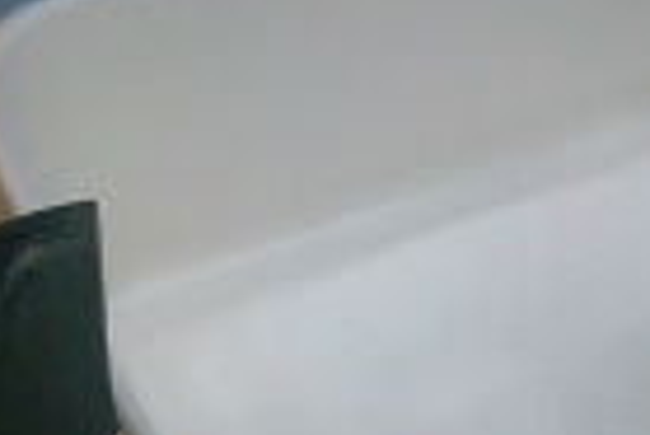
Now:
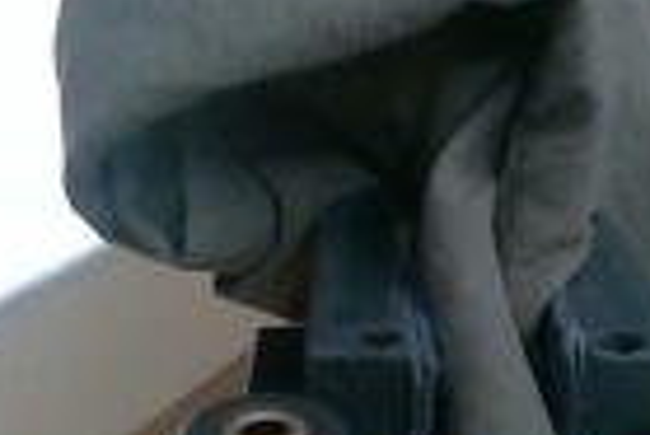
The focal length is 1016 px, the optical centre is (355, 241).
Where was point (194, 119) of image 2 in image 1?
out of view
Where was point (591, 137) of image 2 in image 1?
out of view
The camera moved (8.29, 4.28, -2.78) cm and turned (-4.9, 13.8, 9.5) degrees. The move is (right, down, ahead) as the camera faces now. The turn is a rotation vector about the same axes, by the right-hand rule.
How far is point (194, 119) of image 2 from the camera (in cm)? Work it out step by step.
In image 1: out of view, so can't triangulate
Depth by eye: about 10.5 cm
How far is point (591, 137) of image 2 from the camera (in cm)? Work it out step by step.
In image 1: out of view, so can't triangulate
Depth by eye: about 9.3 cm
